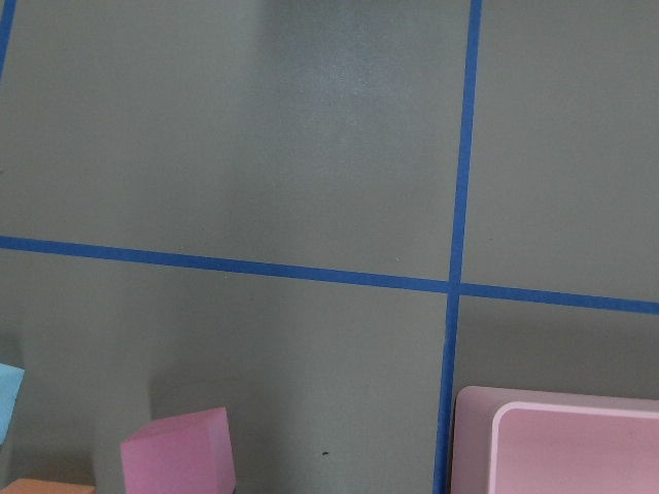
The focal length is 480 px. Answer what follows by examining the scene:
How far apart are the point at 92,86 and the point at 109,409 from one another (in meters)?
0.267

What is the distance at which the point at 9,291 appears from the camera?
15.06 inches

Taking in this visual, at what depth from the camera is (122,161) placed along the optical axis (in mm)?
396

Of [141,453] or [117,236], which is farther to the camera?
[117,236]

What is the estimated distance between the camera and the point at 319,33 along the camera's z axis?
0.412 m

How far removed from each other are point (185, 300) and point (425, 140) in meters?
0.241

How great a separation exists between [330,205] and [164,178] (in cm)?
14.0

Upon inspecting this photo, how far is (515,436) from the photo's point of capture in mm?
384

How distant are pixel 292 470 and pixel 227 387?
3.31 inches

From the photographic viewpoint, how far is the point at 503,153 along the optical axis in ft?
1.339

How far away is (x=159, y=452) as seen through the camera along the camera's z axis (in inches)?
12.43

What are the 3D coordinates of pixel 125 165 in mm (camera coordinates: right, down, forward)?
(-170, -67, 396)

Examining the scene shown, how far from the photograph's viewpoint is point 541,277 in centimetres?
39.9

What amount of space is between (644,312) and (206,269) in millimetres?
368

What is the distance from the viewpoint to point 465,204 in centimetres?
40.3

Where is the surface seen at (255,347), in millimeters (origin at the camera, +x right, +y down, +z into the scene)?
(-60, 83, 385)

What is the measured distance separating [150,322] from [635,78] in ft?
1.534

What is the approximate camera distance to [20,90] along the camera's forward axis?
39.9 centimetres

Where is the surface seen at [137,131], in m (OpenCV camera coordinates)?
(-0.161, -0.096, 0.399)

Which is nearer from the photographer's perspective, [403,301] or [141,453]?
[141,453]
